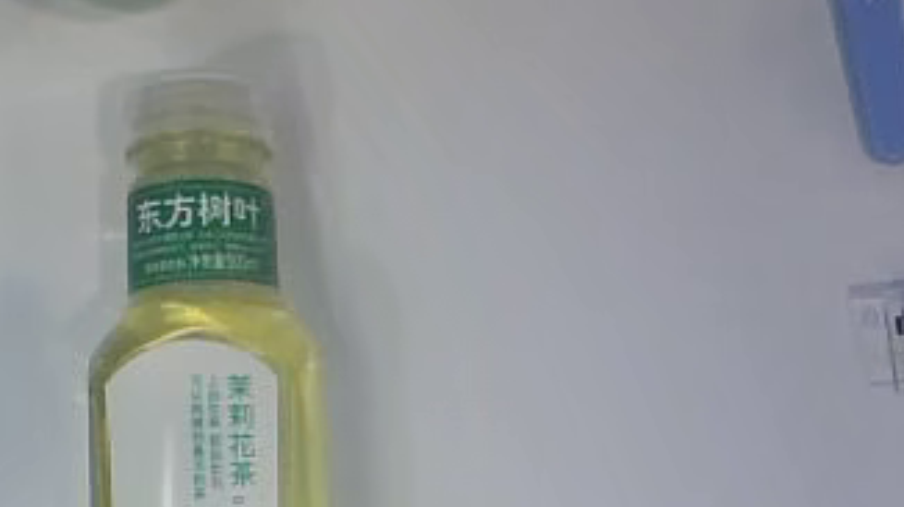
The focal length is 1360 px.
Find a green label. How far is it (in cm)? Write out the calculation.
Position in the image: (192, 228)
Edge pixels: (129, 236), (273, 230)
Apparent size = √((273 - 129)² + (236 - 230)²) = 144 px
Actual size ≈ 3.9 cm
Distance = focal length · actual size / apparent size = 1360 · 3.9 / 144 = 36.8 cm
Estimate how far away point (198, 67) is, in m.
0.415
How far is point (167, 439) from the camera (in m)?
0.342
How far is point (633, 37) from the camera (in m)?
0.412
